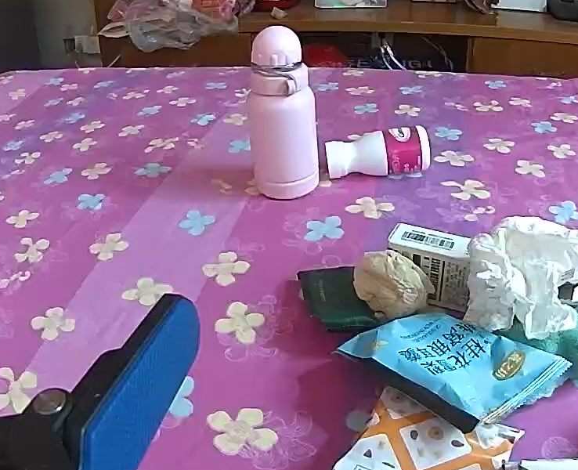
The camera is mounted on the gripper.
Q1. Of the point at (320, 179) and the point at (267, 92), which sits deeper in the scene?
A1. point at (320, 179)

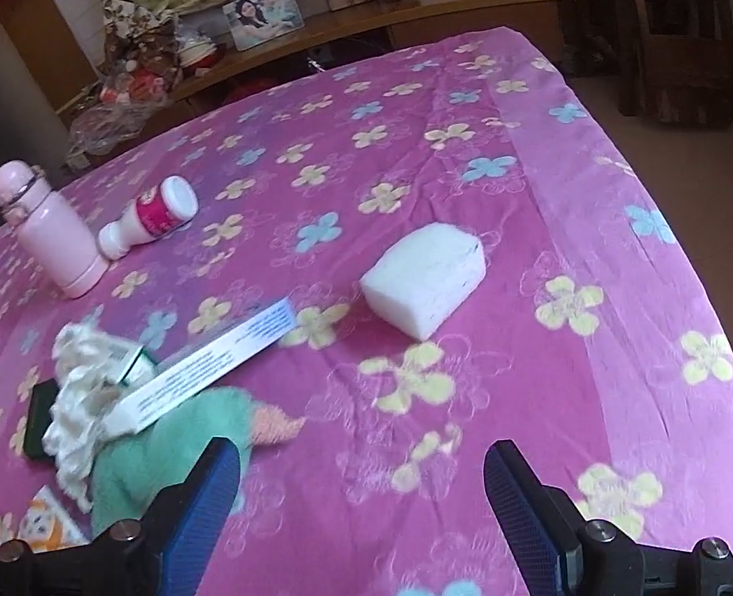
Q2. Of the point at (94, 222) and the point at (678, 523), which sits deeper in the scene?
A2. point at (94, 222)

